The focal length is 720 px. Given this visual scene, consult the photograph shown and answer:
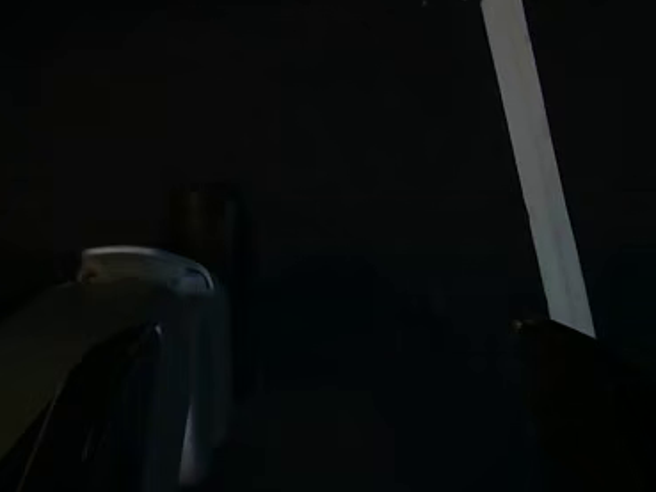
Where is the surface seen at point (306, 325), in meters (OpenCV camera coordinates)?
(-0.020, 0.072, 0.652)

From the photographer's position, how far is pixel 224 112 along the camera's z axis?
623 millimetres

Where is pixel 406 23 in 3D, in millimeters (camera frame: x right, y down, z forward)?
(66, -191, 623)

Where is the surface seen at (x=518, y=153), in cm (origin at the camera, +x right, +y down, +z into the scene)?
(16.5, -8.1, 64.1)

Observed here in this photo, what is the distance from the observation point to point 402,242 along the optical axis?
2.125 feet

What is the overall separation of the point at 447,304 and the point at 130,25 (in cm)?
37.1

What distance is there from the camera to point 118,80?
615 millimetres

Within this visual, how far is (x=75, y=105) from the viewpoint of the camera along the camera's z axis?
2.020 feet

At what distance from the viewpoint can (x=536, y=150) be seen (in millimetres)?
640

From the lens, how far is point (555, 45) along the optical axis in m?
0.630

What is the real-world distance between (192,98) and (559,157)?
0.324 m

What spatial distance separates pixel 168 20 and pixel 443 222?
0.298 m

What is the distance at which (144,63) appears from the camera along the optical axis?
2.016 feet

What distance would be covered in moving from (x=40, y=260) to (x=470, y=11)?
43.6cm

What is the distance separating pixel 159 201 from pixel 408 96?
0.237 meters

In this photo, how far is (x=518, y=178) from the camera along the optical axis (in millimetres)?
646

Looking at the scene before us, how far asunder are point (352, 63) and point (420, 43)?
0.060 metres

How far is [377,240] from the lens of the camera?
2.120 ft
